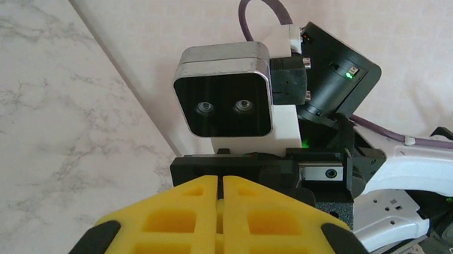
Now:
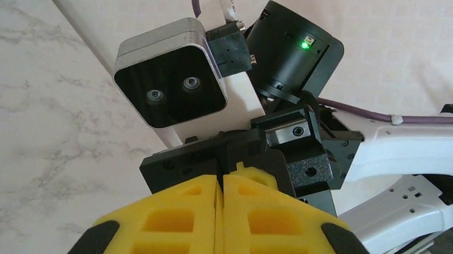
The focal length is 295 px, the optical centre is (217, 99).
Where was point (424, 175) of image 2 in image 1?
[408, 191]
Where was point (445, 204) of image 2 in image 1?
[421, 218]
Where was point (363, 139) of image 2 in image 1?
moved
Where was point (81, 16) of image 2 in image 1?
[92, 13]
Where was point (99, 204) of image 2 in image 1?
[108, 197]
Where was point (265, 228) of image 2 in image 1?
on the gripper
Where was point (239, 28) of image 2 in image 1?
moved
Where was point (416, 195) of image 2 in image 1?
[397, 208]
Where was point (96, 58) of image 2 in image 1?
[106, 55]
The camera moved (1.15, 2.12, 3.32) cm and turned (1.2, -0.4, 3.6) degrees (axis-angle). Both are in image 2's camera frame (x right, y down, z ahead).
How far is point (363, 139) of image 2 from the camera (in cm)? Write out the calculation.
In image 1: it moved, so can't triangulate
Estimated depth ≈ 26.0 cm
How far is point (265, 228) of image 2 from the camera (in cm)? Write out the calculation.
In image 1: it moves with the camera, so can't triangulate
Estimated depth ≈ 7.2 cm
